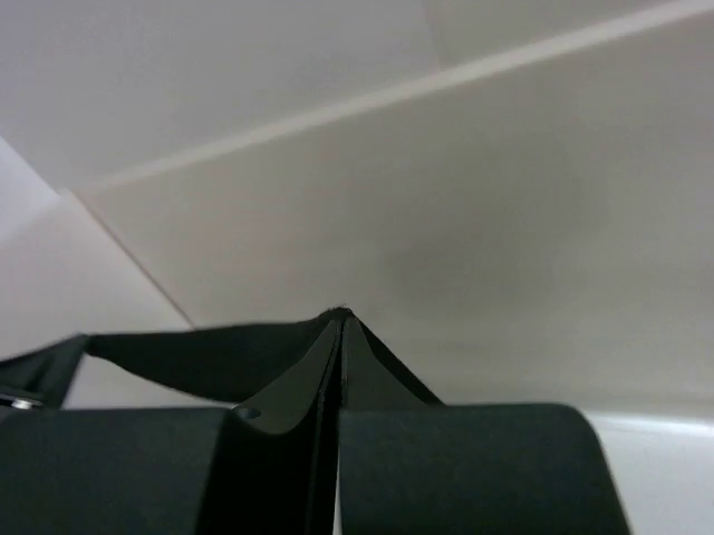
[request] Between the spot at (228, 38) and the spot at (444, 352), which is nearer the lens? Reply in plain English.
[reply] That would be the spot at (228, 38).
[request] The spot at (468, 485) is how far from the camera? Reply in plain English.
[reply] That's 3.0 cm.
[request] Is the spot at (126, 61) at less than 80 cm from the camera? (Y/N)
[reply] Y
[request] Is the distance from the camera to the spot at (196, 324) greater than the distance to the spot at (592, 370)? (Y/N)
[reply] Y
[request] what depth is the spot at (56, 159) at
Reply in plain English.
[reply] Approximately 72.2 cm.
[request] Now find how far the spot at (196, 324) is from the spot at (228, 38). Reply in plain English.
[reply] I get 61.7 cm.
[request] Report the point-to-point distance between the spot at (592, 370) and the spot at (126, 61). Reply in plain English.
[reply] I get 73.5 cm.
